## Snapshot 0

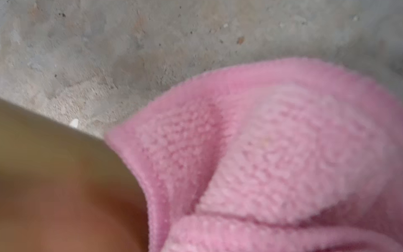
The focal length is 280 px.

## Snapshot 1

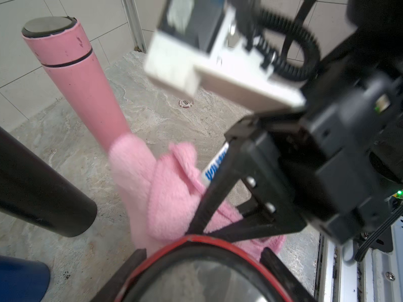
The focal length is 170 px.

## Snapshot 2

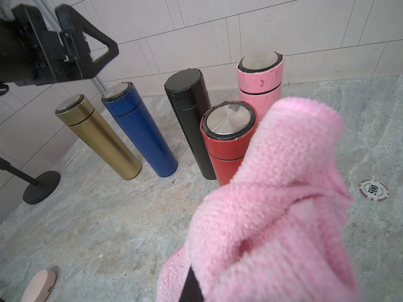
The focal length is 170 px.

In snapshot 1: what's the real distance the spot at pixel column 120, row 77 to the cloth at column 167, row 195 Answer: 555 millimeters.
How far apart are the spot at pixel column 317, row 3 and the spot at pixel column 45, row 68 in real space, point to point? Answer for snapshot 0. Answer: 191 millimeters.
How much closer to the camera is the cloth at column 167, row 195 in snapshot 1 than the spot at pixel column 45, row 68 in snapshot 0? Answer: 103 millimeters.
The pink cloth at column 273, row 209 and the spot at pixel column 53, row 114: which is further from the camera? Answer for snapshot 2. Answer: The spot at pixel column 53, row 114.
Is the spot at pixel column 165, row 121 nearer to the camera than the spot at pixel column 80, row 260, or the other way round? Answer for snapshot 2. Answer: The spot at pixel column 80, row 260.
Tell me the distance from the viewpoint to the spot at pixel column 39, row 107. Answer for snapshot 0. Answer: 212 millimeters.
